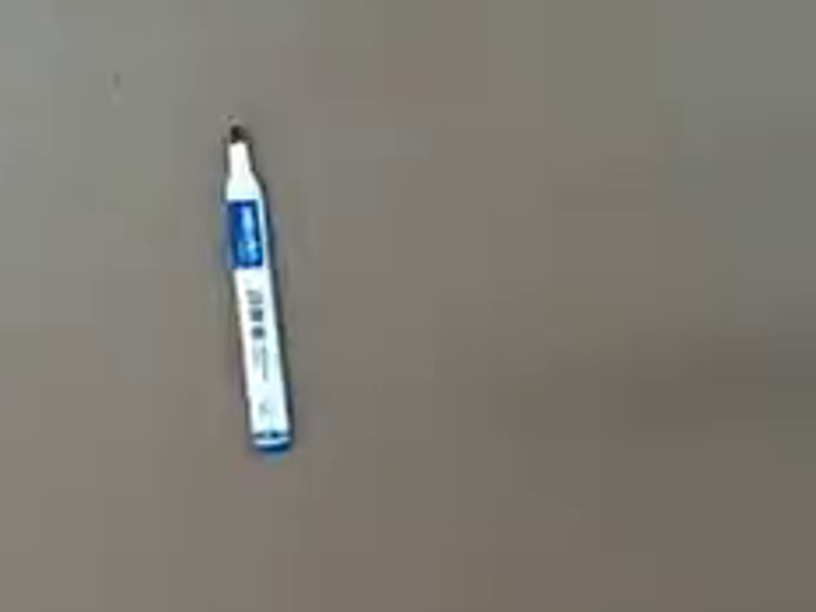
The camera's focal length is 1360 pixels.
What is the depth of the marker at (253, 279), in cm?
56.9
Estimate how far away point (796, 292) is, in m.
0.55
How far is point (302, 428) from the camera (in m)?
0.58
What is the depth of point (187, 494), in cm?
59.1
